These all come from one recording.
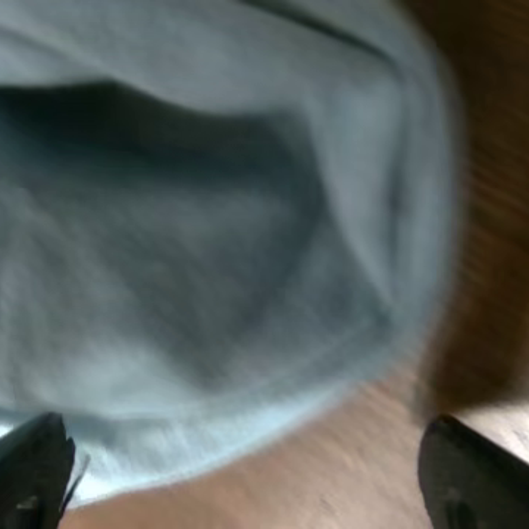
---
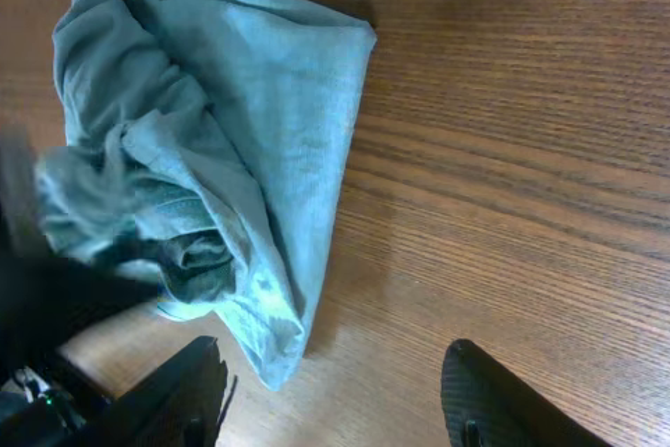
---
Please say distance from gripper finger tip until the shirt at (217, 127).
16.5 cm
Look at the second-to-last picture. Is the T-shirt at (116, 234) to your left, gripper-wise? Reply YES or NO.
YES
